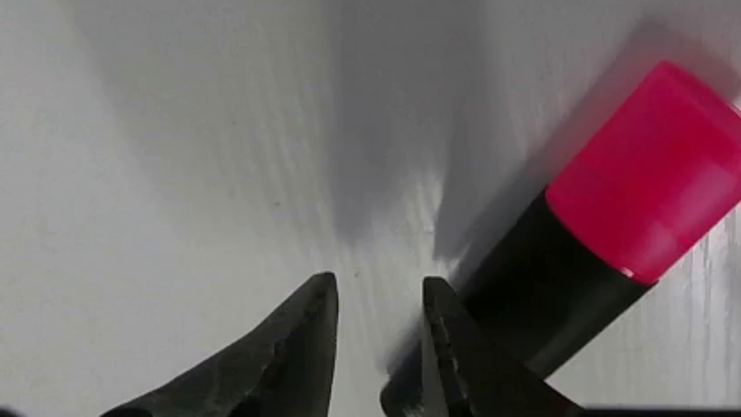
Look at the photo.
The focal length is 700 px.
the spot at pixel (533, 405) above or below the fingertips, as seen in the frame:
Below
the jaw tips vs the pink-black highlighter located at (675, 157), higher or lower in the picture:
Lower
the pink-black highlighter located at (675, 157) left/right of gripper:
Right
